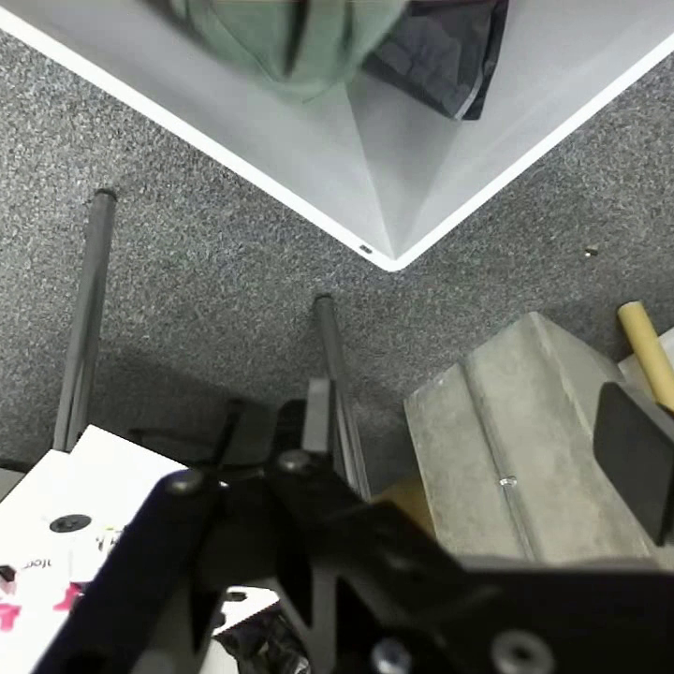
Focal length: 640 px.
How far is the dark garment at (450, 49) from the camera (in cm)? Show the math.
Physical span ~ 12.7 cm
Opposite edges: (390, 31), (497, 64)
Span in pixels = sqrt((497 - 390)**2 + (64 - 31)**2) = 112 px
Depth = focal length * physical span / span in pixels = 640 * 12.7 / 112 = 72.6 cm
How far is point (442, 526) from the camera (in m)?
2.006
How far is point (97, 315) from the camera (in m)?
1.240
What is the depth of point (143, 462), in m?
1.035
